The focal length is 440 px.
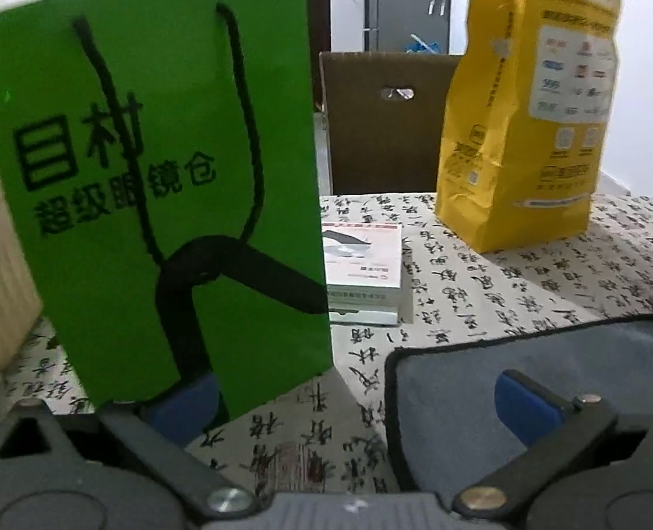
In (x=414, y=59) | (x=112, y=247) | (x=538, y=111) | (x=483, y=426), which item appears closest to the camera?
(x=112, y=247)

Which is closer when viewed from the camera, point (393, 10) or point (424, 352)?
point (424, 352)

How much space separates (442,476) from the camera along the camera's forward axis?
0.722 feet

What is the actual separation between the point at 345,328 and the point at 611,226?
42.1 cm

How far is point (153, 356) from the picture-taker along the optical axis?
8.95 inches

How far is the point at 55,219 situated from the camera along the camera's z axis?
0.558 ft

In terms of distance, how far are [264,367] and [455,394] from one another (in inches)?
5.03

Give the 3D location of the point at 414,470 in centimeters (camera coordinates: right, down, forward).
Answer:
(4.9, 11.9, 22.7)

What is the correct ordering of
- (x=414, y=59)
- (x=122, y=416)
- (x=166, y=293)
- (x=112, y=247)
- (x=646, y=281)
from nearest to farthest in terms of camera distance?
(x=122, y=416)
(x=112, y=247)
(x=166, y=293)
(x=646, y=281)
(x=414, y=59)

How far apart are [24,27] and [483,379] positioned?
1.090 ft

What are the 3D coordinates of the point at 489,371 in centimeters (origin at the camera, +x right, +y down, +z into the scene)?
(11.5, 7.6, 28.8)

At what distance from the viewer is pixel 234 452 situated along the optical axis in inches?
10.05

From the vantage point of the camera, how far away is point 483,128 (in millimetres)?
425

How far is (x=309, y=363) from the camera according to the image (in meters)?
0.305

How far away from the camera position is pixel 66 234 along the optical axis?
0.176m

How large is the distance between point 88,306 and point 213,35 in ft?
0.473

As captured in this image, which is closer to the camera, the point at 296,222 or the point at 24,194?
the point at 24,194

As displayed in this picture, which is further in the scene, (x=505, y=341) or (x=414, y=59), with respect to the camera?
(x=414, y=59)

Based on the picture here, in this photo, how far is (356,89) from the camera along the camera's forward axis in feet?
3.422

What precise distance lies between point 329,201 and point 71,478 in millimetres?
550

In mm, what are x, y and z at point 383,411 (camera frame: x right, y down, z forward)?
(37, 99, 281)

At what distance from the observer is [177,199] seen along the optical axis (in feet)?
0.663

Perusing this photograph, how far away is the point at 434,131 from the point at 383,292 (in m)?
0.839
